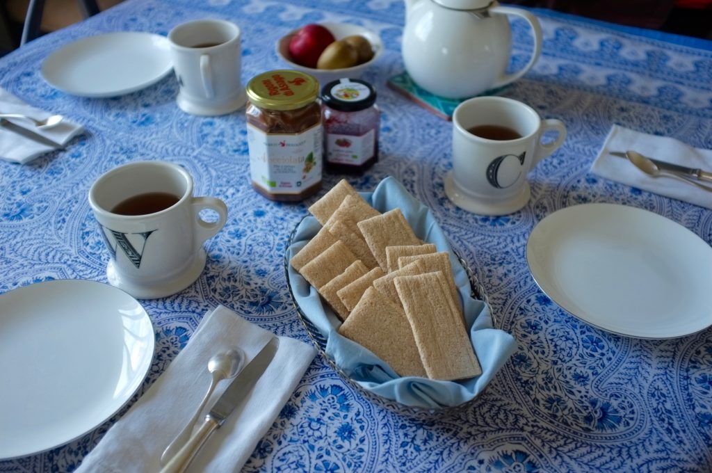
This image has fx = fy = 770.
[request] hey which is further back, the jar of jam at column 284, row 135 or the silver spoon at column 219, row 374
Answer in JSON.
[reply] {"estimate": "jar of jam"}
